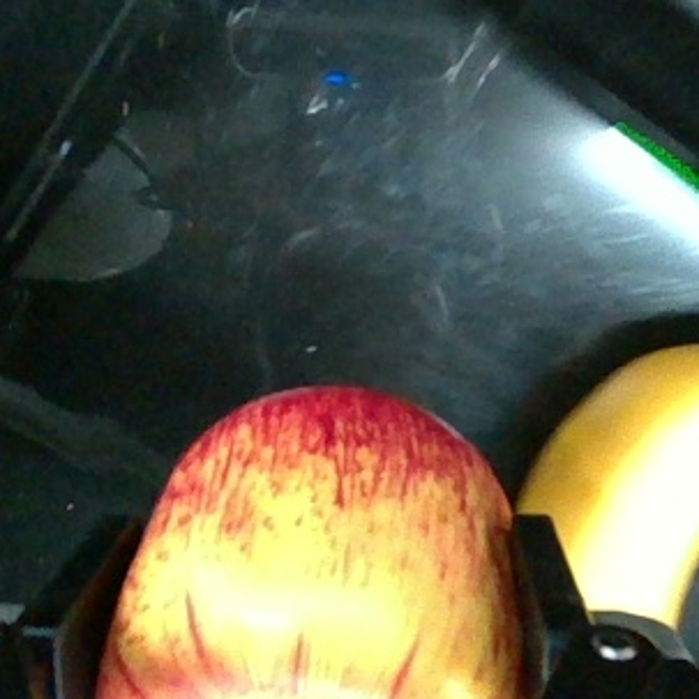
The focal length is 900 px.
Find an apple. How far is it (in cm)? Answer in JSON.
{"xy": [317, 624], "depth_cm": 12.1}
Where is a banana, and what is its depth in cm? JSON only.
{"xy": [644, 469], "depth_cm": 20.2}
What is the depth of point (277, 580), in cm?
12.4
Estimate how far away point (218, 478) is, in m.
0.141
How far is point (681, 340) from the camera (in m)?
0.230
